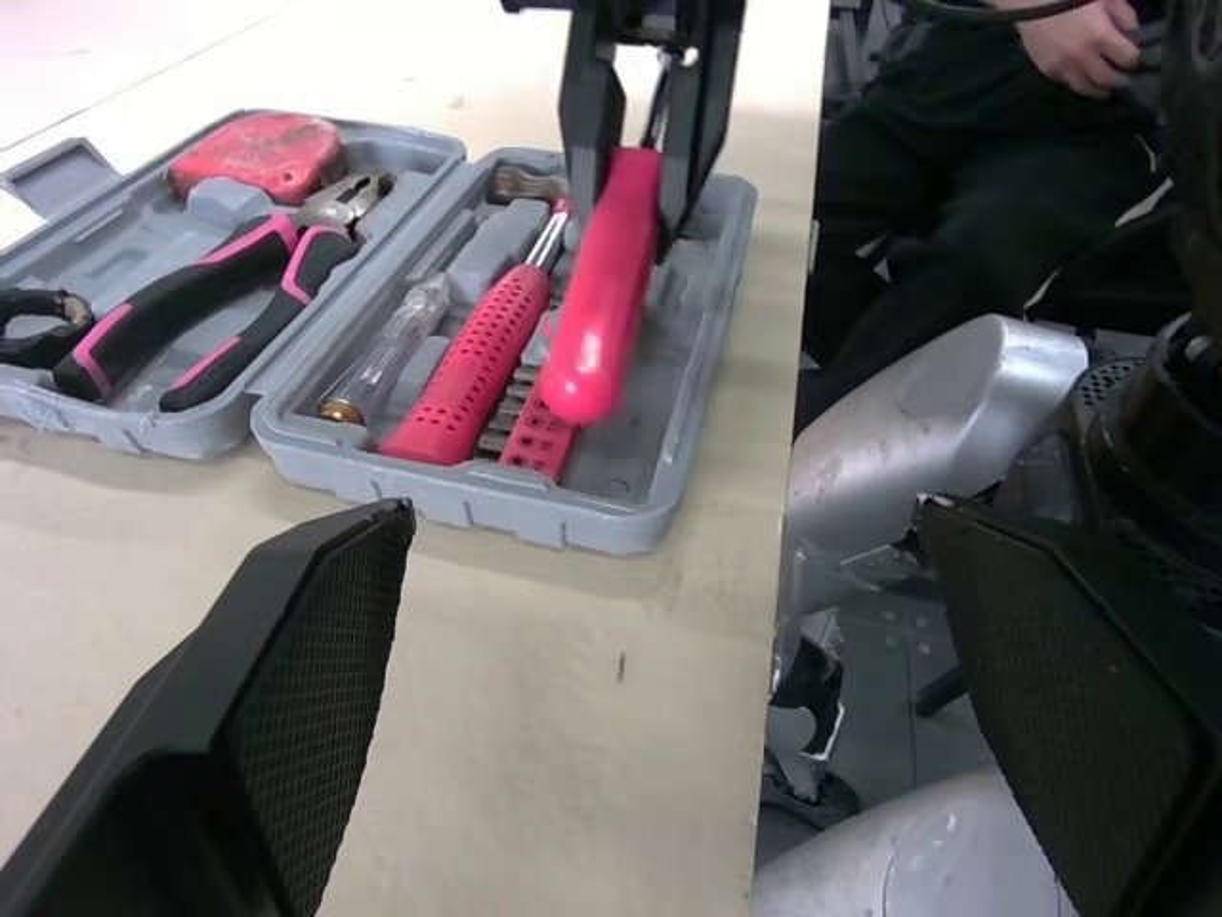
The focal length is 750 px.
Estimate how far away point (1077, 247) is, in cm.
87.3
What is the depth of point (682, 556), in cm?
19.5
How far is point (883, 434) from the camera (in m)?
0.396
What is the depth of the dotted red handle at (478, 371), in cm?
24.6
